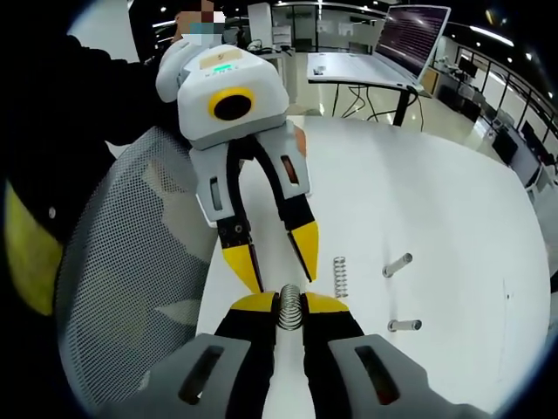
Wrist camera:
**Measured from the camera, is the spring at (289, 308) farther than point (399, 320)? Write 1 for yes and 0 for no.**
0

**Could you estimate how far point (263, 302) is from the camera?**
Estimated at 95 mm.

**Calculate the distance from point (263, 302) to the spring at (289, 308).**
About 21 mm apart.

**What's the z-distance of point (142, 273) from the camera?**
Close to 168 mm.

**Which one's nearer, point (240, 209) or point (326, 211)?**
Point (240, 209).

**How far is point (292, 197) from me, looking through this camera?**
Point (292, 197) sits about 137 mm away.

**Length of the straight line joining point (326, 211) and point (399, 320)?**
About 193 mm, straight-line.

